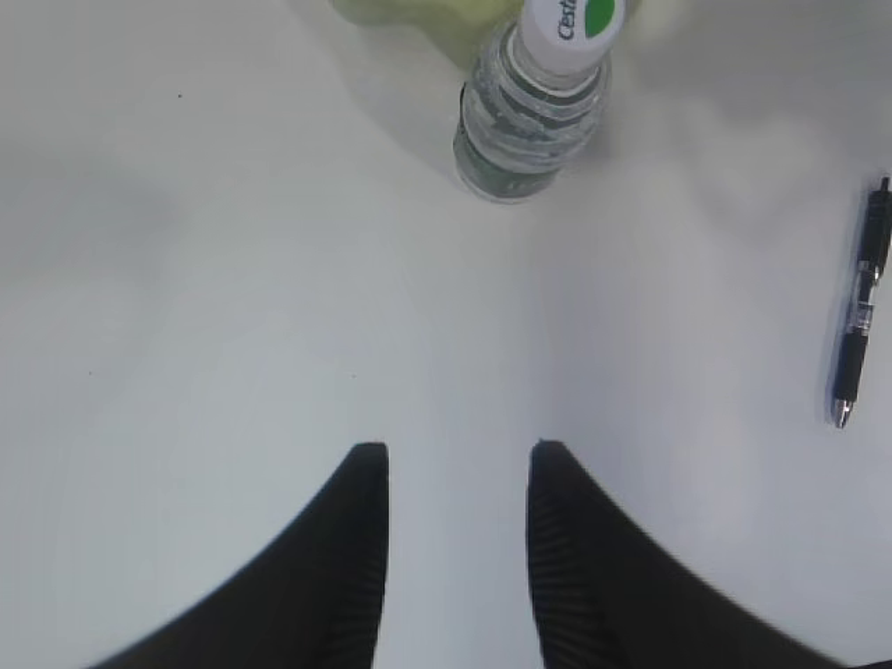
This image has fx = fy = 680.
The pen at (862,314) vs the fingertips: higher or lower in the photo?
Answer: higher
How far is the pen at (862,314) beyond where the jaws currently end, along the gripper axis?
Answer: 10.8 in
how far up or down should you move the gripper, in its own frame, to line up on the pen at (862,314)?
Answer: 2.7 in down
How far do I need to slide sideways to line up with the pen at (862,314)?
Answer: 9.3 in to the right
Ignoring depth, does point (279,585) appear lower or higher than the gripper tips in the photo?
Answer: lower
